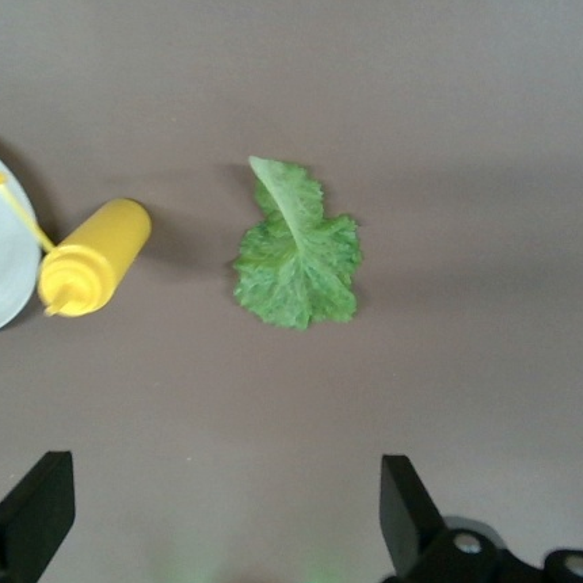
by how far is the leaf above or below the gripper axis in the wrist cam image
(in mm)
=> 42 millimeters up
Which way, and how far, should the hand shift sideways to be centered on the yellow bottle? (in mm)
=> 100 millimeters left
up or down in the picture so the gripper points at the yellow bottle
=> Up
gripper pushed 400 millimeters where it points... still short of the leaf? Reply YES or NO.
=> NO
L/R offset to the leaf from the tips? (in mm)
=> 43 millimeters right
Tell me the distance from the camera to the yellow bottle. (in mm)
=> Roughly 321 millimeters
